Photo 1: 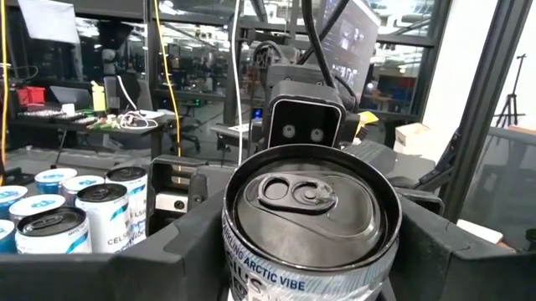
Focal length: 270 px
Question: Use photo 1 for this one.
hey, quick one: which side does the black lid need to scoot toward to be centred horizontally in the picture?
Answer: Right

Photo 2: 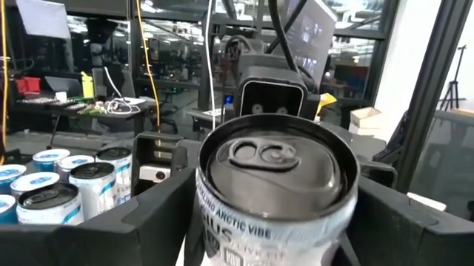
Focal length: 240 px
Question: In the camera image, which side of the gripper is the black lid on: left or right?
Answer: Left

